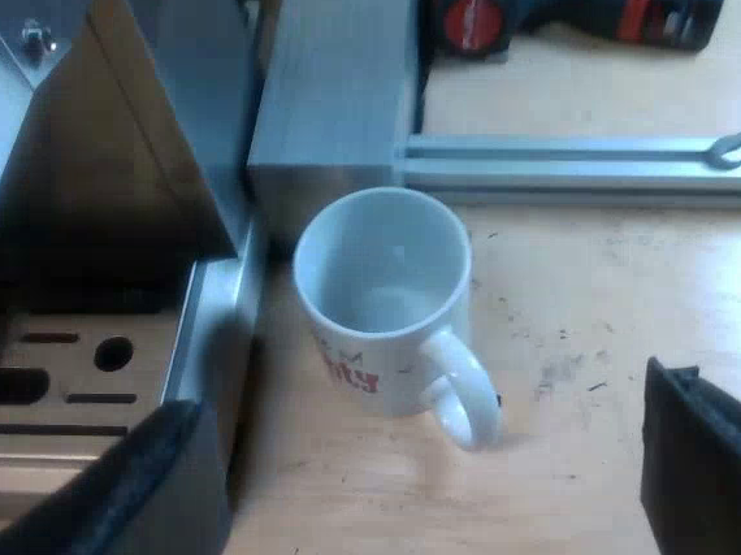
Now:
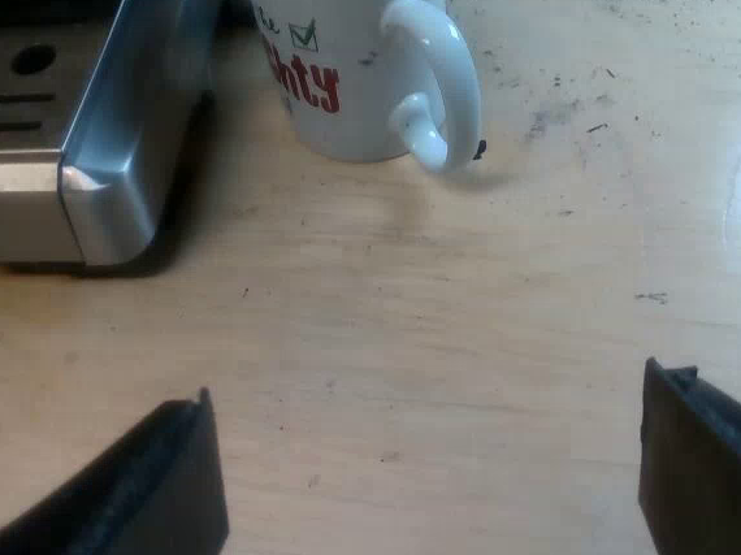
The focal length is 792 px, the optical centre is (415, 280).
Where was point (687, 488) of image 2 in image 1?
on the gripper
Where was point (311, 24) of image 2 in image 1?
[358, 354]
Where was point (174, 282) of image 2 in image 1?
[236, 539]
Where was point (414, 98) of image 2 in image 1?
[441, 379]
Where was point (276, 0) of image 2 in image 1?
[330, 336]
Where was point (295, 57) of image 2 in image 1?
[342, 363]
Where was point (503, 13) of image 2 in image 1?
[515, 255]
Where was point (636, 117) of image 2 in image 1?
[630, 377]
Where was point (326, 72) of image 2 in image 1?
[368, 375]
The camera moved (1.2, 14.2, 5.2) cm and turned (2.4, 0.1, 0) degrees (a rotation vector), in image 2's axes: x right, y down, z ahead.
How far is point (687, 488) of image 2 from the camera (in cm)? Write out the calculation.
In image 1: it moves with the camera, so can't triangulate
Depth ≈ 9.9 cm
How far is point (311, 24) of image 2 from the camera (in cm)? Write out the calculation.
In image 1: (358, 354)
Lens distortion: small
Without the rotation = (358, 354) rotated by (-2.4, -0.1, 0) degrees = (356, 388)
Shift in y = 388 - 24 = 364 px
Pixels from centre = 388 - 280 = 108 px
Depth = (focal length * move down - pixels from centre * move ahead) / shift = (792 * 14.2 - 108 * 5.2) / 364 = (11246.4 - 561.6) / 364 = 10684.8 / 364 = 29.4 cm
